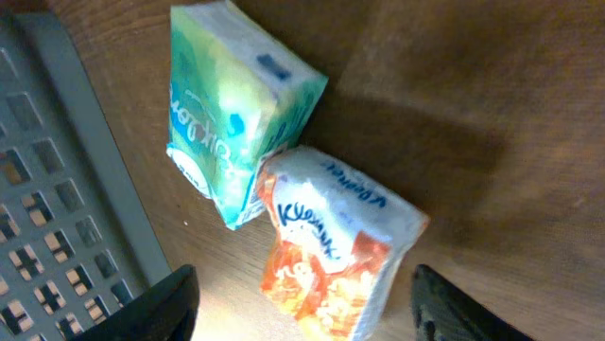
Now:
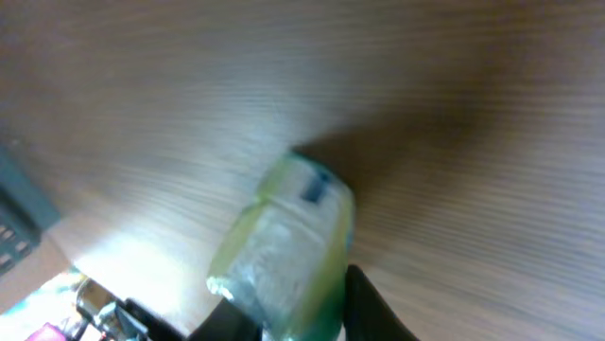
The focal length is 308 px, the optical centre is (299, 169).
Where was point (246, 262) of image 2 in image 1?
moved
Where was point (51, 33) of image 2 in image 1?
out of view
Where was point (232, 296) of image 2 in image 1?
moved
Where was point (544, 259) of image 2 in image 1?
out of view
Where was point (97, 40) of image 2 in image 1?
out of view
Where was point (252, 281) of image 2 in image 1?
moved
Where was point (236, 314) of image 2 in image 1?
on the gripper
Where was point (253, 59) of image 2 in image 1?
out of view
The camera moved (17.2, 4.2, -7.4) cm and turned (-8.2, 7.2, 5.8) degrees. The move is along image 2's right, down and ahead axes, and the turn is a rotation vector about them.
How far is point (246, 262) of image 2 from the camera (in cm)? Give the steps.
Match in image 1: it moved, so can't triangulate
Estimated depth ~ 6.9 cm
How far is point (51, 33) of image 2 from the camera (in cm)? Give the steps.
Match in image 1: out of view, so can't triangulate
Estimated depth ~ 14.0 cm
